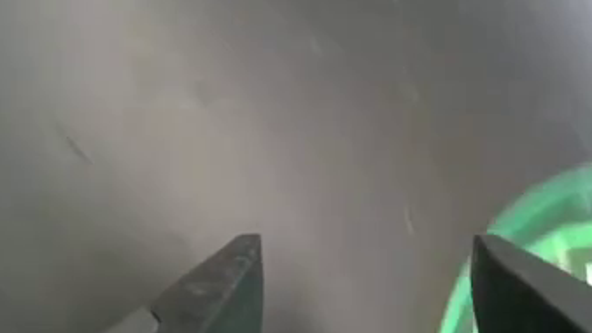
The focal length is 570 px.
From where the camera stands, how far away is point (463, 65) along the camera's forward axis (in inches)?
8.00

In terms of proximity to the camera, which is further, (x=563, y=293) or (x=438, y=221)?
(x=438, y=221)

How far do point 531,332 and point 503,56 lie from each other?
149 millimetres

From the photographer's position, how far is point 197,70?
178 millimetres

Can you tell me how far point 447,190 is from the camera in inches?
7.51

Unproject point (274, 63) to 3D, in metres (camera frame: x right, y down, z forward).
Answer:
(-0.007, -0.033, 0.185)

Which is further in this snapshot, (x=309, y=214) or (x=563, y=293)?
(x=309, y=214)

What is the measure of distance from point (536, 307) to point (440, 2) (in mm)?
151

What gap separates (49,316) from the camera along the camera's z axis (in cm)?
15.3

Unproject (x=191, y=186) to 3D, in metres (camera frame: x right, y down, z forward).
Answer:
(-0.031, 0.006, 0.170)

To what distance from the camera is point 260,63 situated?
184mm

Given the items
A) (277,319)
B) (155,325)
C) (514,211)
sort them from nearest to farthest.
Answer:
(155,325) → (277,319) → (514,211)

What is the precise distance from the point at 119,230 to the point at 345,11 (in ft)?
0.340

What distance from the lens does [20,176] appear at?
15.8 cm

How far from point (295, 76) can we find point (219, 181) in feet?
0.141

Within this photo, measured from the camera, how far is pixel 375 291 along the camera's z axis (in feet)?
0.580

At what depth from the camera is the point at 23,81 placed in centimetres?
16.4

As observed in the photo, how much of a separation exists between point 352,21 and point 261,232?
80 millimetres

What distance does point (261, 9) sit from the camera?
0.188 metres

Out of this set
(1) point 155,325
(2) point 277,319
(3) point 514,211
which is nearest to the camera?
(1) point 155,325

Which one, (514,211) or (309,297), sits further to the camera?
(514,211)

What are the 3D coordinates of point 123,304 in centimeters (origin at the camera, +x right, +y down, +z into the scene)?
(-4.7, 3.8, 15.8)

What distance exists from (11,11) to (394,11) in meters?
0.123
